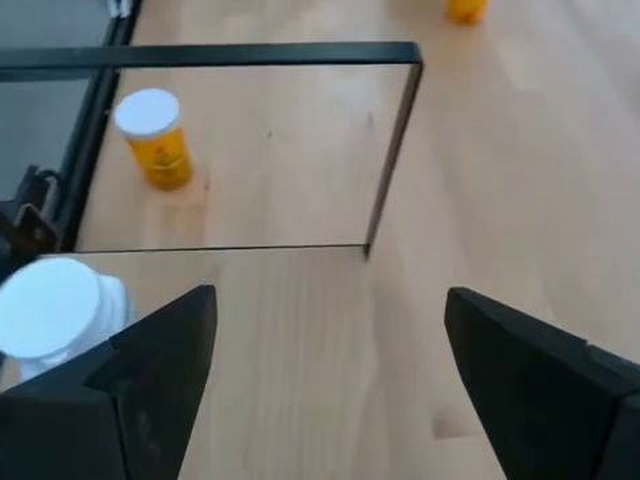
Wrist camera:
Is the white bottle at (52, 314) within a radius of 20 cm around the gripper fingertips? Answer yes or no.
=> yes
